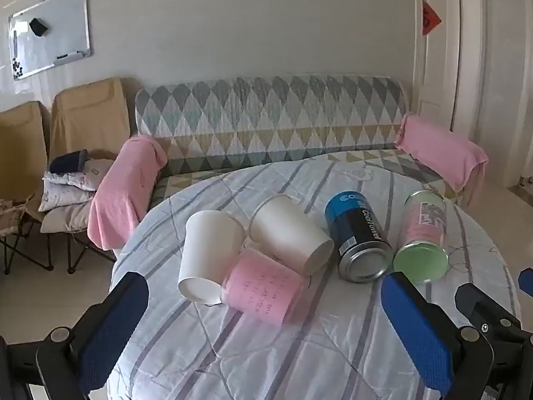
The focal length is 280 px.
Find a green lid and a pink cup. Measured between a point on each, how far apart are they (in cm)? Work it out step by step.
Green lid: at (422, 262), depth ≈ 26.8 cm
Pink cup: at (260, 287), depth ≈ 23.7 cm
Gap in the image plane ≈ 17.9 cm
Depth gap = 26.8 − 23.7 = 3.1 cm
Straight-line distance = √(gap in the image plane² + depth gap²) = √(17.9² + 3.1²) = 18.2 cm
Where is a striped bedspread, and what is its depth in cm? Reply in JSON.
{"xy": [323, 398], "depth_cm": 17.9}
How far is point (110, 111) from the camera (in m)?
1.266
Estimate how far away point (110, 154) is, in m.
1.327
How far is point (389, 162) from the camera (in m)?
1.370
